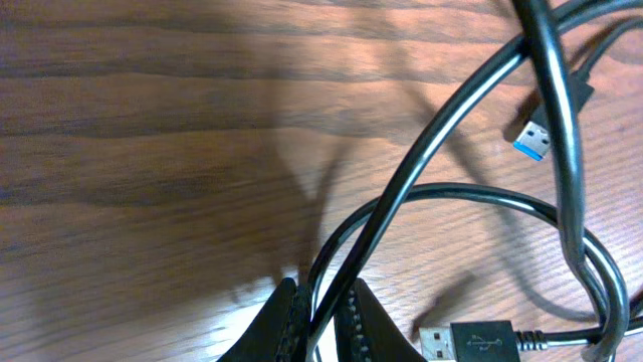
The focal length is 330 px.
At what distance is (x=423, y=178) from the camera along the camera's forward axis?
12.3 cm

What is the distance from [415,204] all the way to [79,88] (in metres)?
0.11

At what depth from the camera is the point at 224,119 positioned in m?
0.10

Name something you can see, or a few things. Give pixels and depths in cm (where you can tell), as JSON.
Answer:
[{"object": "blue-tipped plug", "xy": [531, 140], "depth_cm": 13.4}, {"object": "black cable", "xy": [441, 120]}]

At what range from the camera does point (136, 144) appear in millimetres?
91

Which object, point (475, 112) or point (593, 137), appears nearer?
point (475, 112)

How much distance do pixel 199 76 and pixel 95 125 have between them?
3.1 cm

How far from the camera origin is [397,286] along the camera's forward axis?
12.3 cm

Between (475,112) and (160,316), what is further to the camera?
(475,112)

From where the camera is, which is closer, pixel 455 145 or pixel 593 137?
pixel 455 145

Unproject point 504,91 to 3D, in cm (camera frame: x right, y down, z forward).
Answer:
(7.4, -3.7, 13.2)

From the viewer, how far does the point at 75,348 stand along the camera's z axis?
90 millimetres

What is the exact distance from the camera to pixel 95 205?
0.293 feet

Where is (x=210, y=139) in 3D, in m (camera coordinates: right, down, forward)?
(-0.034, -0.013, 0.097)

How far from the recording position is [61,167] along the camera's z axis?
86mm

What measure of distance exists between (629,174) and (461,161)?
10.6 centimetres

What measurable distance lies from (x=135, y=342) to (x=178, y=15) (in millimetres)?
96

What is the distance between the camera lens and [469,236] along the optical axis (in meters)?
0.13
